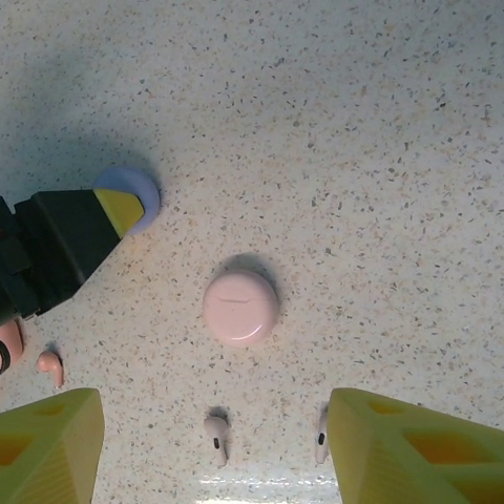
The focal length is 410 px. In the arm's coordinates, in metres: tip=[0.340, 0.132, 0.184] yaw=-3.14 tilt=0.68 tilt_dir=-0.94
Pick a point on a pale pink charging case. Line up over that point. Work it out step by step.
Pale pink charging case: at (240, 305)
Spot straight below the gripper: (335, 331)
Error right in the picture ~ -0.053 m
Error up in the picture ~ 0.016 m
Picture right, in the arm's axes = (cos(yaw), sin(yaw)) = (cos(-3.14), sin(-3.14)) = (-1.000, -0.002)
Picture up, in the arm's axes = (-sin(yaw), cos(yaw)) = (0.002, -1.000)
Move = error right * picture right + error up * picture up = -0.053 * (-1.000, -0.002) + 0.016 * (0.002, -1.000) = (0.053, -0.016) m
New position = tip + move = (0.340, 0.132) + (0.053, -0.016) = (0.393, 0.116) m
Length of the move = sqrt(0.053**2 + (-0.016)**2) = 0.055 m
Lined up already (within 0.02 m)? 0.055 >= 0.02, so no
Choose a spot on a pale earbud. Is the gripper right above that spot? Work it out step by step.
Pale earbud: at (49, 361)
Spot straight below the gripper: (335, 331)
Error right in the picture ~ -0.226 m
Error up in the picture ~ -0.034 m
Picture right, in the arm's axes = (cos(yaw), sin(yaw)) = (cos(-3.14), sin(-3.14)) = (-1.000, -0.002)
Picture up, in the arm's axes = (-sin(yaw), cos(yaw)) = (0.002, -1.000)
Move = error right * picture right + error up * picture up = -0.226 * (-1.000, -0.002) + (-0.034) * (0.002, -1.000) = (0.226, 0.034) m
New position = tip + move = (0.340, 0.132) + (0.226, 0.034) = (0.566, 0.166) m
Length of the move = sqrt(0.226**2 + 0.034**2) = 0.229 m
Lined up (within 0.02 m)? 0.229 >= 0.02, so no
